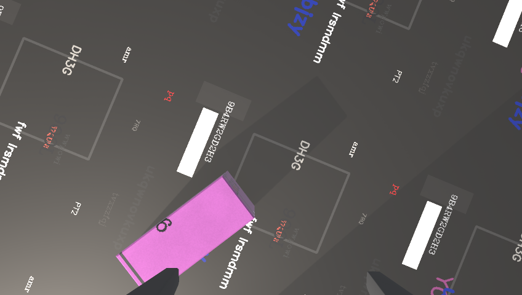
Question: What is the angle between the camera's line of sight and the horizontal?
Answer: Approximately 88°.

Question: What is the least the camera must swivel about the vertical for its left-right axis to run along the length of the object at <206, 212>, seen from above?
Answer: Approximately 37°.

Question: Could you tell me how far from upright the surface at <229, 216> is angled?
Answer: Approximately 90°.

